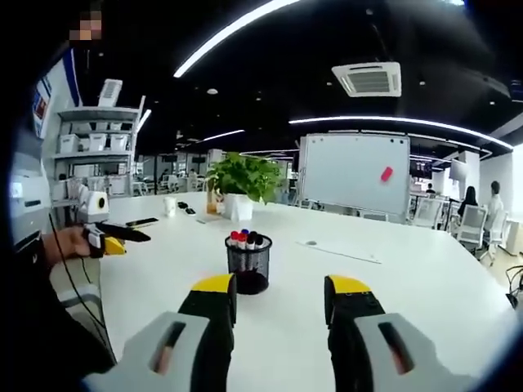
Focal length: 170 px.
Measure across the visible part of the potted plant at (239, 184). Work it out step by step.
Real span ≈ 28.5 cm
Endpoints: (224, 198), (267, 160)
Span in the image = √((267 - 224)² + (198 - 160)²) = 57 px
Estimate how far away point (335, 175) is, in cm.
133.1
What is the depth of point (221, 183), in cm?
73.8
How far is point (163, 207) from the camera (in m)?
1.00
